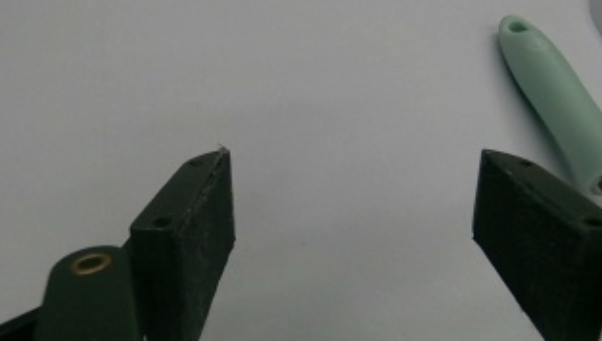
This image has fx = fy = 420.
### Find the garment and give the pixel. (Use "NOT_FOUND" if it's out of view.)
NOT_FOUND

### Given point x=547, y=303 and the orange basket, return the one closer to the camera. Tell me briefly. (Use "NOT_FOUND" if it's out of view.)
NOT_FOUND

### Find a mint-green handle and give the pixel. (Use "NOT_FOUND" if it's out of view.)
x=558, y=104

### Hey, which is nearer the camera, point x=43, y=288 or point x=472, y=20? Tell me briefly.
Point x=43, y=288, I think.

